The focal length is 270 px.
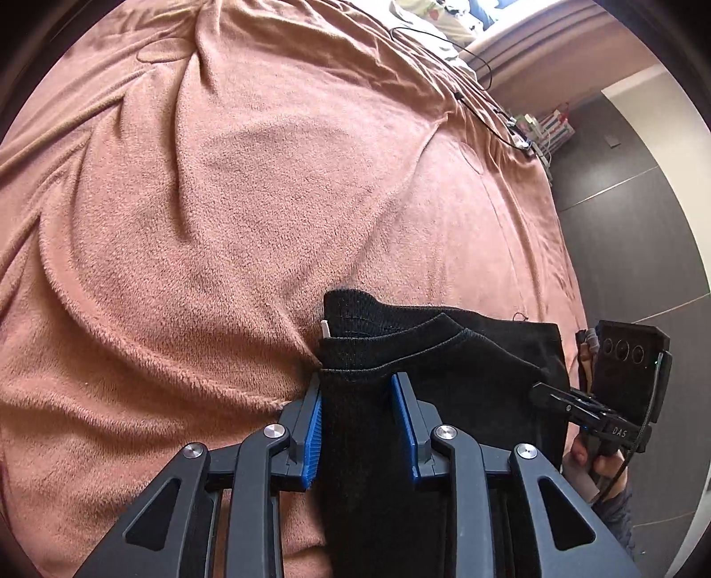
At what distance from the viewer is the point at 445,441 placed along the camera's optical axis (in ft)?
0.236

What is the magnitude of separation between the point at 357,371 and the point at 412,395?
0.024 metres

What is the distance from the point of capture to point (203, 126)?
10.2 cm

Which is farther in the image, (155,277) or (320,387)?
(320,387)

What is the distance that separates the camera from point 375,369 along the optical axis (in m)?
0.111

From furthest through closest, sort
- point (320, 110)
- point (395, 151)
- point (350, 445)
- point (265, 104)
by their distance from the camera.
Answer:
point (395, 151) > point (320, 110) > point (265, 104) > point (350, 445)

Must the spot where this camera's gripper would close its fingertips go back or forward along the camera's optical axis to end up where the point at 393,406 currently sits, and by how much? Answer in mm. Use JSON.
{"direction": "back", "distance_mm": 23}

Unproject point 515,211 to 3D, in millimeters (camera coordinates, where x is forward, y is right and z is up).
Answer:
(310, 219, 133)

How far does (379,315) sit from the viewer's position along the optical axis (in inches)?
4.83

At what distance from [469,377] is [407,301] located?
0.053 m

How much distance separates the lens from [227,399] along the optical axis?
0.083m

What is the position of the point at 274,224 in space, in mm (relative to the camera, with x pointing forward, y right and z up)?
(114, -36, 38)

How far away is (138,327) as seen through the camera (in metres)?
0.069

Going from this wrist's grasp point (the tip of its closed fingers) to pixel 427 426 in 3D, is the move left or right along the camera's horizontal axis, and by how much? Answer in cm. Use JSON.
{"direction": "right", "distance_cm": 2.4}

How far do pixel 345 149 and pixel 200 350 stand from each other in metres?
0.148

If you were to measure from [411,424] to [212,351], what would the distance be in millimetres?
72

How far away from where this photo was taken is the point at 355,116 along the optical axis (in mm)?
179

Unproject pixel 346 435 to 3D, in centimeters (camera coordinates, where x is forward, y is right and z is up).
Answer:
(10.0, -0.4, -5.0)

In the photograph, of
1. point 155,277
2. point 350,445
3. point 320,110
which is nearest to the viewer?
point 155,277

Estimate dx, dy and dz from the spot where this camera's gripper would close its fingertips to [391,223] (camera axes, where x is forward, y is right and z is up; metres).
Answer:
(0.028, 0.022, 0.086)

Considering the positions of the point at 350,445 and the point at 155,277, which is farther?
the point at 350,445

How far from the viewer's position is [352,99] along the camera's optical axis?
0.612 feet

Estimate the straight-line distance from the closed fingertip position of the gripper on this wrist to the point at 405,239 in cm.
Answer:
9.0

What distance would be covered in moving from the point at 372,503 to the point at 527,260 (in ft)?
1.052

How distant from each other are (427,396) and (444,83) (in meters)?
0.413

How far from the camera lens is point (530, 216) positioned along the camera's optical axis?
0.370 m

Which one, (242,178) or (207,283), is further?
(242,178)
